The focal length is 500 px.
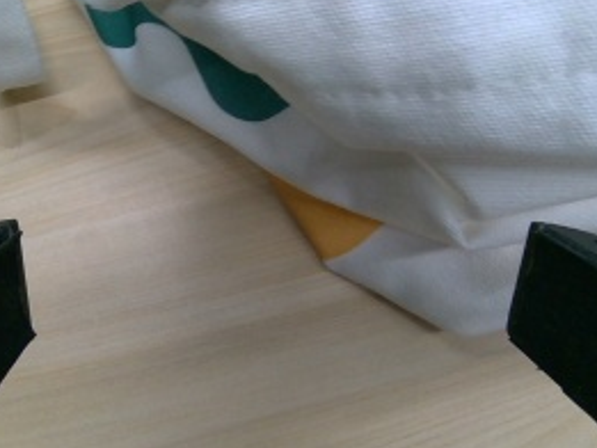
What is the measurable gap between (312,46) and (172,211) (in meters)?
0.097

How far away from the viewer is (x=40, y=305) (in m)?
0.163

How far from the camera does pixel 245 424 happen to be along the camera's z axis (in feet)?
0.511

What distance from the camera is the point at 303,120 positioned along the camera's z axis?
143 mm

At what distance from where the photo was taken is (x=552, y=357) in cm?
8.8

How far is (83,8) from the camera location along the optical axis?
19.8cm

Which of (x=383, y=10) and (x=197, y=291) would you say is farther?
(x=197, y=291)

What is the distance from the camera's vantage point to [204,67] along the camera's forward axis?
0.154 m

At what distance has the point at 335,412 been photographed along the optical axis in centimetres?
15.9

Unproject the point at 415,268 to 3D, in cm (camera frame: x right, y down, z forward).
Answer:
(3.5, 1.4, 15.8)

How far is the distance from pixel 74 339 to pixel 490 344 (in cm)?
13.9

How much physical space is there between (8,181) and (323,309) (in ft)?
0.421

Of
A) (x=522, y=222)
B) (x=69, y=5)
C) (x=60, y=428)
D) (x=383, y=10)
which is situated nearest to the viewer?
(x=383, y=10)

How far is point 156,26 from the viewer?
16.6 centimetres

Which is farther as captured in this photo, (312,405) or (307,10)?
(312,405)

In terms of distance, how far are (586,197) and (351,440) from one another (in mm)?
95

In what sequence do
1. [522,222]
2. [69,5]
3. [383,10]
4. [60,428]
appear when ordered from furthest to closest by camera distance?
[69,5] > [60,428] > [522,222] > [383,10]

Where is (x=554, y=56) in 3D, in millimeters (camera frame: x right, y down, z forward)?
(46, -31, 98)

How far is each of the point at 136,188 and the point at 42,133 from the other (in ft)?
0.153

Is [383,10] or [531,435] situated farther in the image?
[531,435]

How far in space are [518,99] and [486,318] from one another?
0.258ft

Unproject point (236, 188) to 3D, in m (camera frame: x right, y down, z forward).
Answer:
(-0.023, -0.013, 0.184)

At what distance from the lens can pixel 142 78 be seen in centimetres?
17.7
